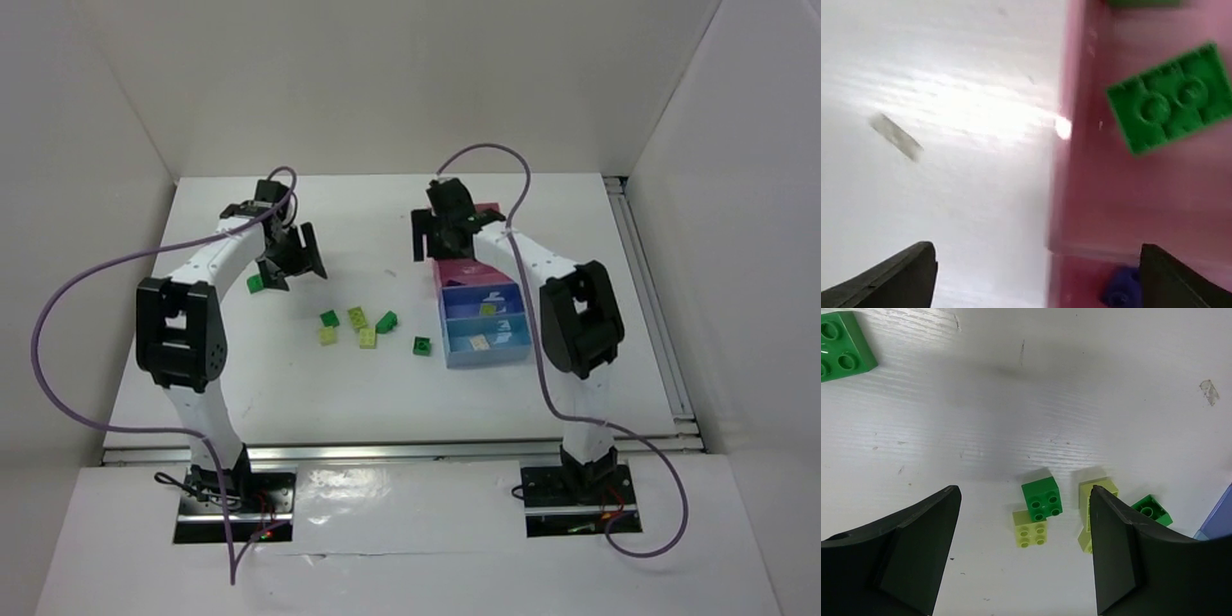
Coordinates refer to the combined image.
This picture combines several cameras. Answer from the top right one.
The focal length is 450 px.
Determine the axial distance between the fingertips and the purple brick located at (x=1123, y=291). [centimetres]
2.2 centimetres.

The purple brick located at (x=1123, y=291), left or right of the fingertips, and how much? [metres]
Right 0.039 metres.

